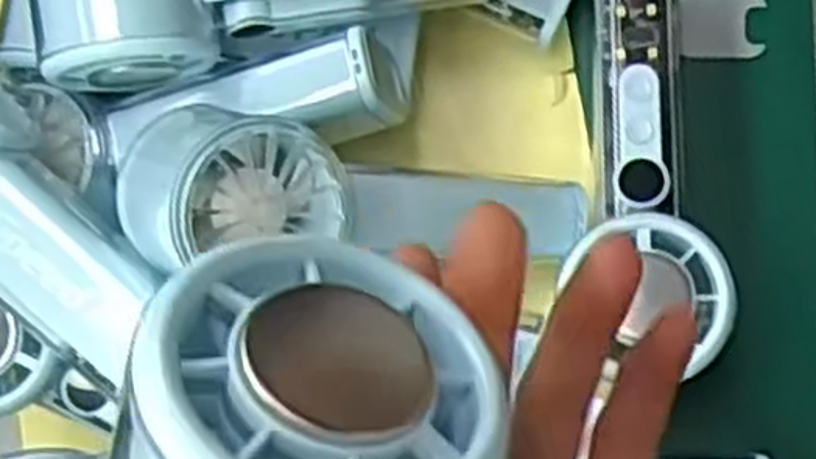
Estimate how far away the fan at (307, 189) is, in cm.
38.0
